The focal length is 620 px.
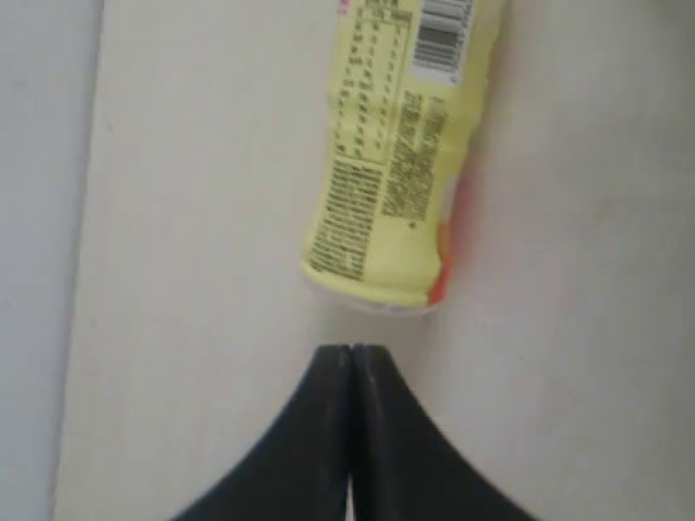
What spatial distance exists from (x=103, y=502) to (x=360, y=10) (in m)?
0.328

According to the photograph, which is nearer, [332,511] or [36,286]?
[332,511]

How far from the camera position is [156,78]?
1.093 ft

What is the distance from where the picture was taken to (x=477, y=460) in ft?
0.974

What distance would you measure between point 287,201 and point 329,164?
74 millimetres

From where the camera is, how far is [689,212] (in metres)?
0.248

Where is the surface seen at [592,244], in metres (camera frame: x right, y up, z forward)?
(0.103, 0.007, 0.264)

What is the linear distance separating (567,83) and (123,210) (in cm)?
24.3

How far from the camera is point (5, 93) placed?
0.982 ft

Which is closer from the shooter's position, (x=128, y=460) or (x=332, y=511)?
(x=332, y=511)

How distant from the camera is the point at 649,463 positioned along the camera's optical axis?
0.268 metres

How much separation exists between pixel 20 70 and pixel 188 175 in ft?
0.303

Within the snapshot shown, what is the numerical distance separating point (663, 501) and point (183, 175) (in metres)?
0.272

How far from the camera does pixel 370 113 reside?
0.745 ft

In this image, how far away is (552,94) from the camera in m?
0.260

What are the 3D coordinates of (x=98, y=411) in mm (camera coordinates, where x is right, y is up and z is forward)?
(-149, -90, 384)

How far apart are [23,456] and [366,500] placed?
0.357 metres

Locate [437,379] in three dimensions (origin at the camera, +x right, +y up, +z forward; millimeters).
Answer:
(43, -56, 299)

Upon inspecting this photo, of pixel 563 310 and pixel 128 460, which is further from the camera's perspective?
pixel 128 460

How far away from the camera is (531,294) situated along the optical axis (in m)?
0.276

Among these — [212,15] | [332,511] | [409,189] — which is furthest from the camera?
[212,15]

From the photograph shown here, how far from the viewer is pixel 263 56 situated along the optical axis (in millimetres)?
308

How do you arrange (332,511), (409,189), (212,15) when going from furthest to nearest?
(212,15) → (409,189) → (332,511)
